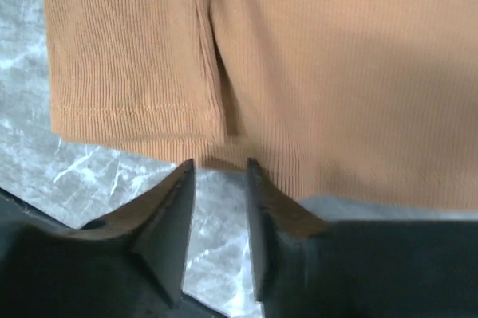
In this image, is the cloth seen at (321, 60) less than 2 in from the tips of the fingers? no
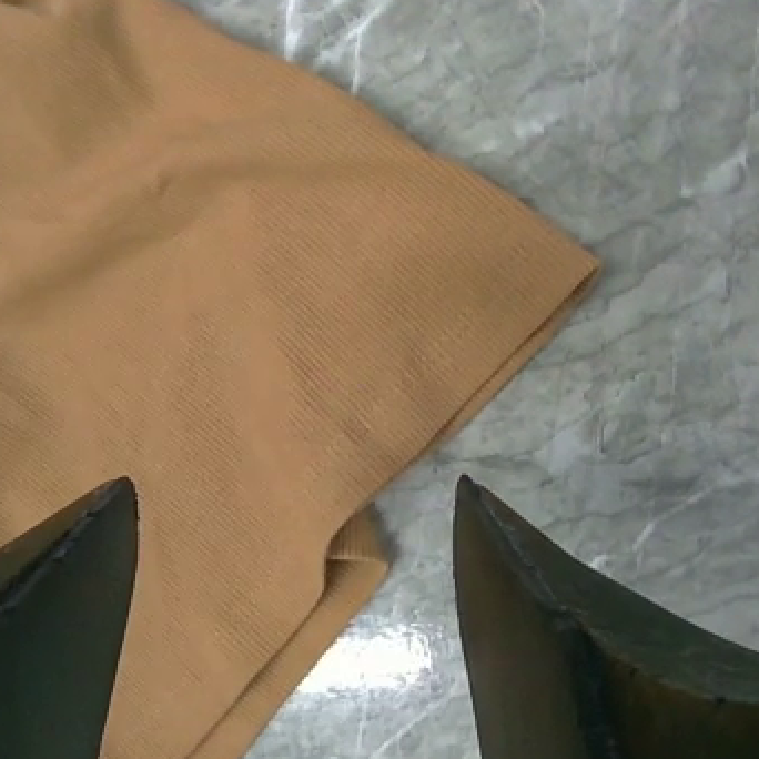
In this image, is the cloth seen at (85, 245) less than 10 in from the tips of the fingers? yes
